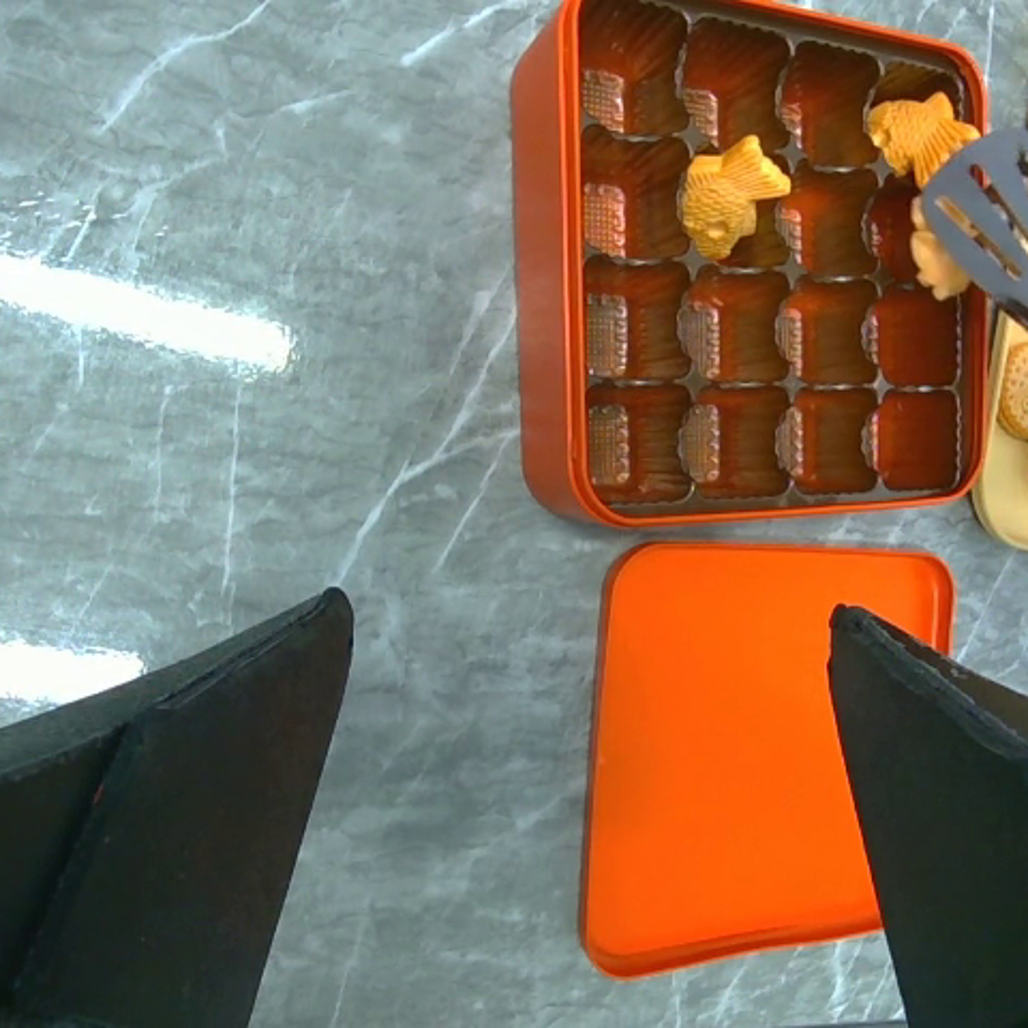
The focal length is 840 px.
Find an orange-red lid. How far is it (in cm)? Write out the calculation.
Position in the image: (724, 851)
Edges: (753, 948), (782, 547)
Apparent size = sqrt((782 - 753)**2 + (948 - 547)**2) = 402 px
Actual size ~ 18.6 cm
Depth = focal length * actual size / apparent size = 840 * 18.6 / 402 = 38.9 cm
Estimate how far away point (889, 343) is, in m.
0.35
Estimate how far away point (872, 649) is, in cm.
12.5
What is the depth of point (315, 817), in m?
0.30
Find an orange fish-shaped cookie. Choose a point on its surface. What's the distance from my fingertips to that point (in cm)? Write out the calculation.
Where the fingertips would meet: at (586, 619), depth ~ 14.9 cm
Orange fish-shaped cookie: at (724, 183), depth ~ 30.4 cm
Forward = object depth - fingertip depth = 30.4 - 14.9 = 15.5 cm
Right of the fingertips ~ 4.4 cm
Down from the fingertips ~ -14.0 cm
Total distance = sqrt(forward**2 + right**2 + down**2) = sqrt(15.5**2 + 4.4**2 + (-14.0)**2) = 21.3 cm
